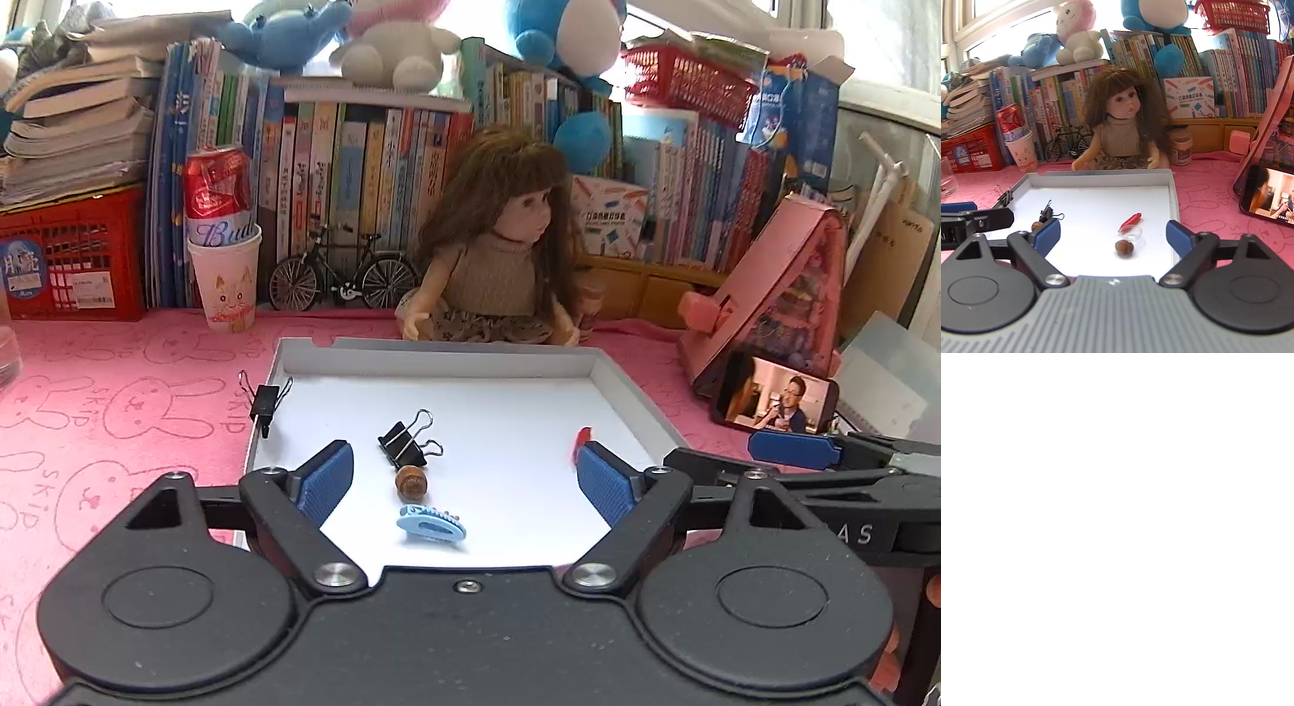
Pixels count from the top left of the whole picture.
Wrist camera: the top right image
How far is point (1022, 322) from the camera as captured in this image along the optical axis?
0.116ft

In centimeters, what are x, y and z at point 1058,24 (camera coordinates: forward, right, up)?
(46.0, -17.7, 45.5)

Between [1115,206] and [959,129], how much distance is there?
572 mm

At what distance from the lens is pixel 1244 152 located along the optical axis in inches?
12.03

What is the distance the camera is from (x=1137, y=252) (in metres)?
0.245

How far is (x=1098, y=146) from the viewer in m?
0.438

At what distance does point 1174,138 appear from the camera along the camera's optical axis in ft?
1.347

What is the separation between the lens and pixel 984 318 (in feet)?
0.108

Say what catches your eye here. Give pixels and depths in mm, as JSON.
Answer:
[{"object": "pink table", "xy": [1213, 190], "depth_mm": 341}]

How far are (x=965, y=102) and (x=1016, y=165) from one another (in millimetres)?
268

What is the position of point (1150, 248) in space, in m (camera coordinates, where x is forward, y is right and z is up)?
(0.248, 0.042, -0.092)

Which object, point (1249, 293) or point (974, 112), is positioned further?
point (974, 112)

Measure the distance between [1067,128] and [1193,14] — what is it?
51.2cm

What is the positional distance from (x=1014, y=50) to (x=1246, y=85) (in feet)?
2.615

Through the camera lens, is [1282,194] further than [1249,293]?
Yes

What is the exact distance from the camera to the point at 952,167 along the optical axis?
1.966 feet

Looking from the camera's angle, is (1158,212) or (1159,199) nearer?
(1158,212)

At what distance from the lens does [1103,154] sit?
0.450 metres
